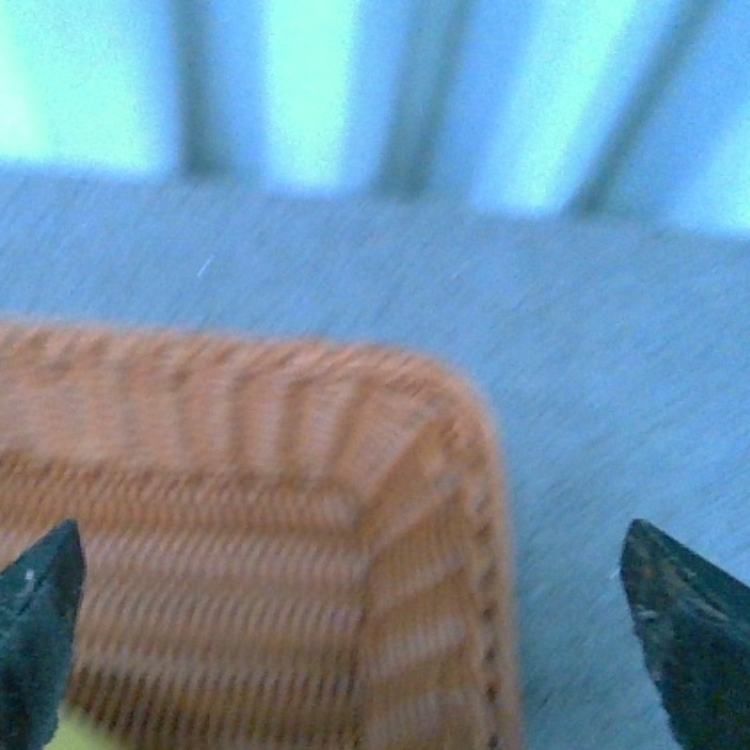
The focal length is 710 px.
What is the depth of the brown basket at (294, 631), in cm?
24.6
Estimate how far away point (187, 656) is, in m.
0.25
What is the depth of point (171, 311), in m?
0.35
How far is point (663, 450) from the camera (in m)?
0.32
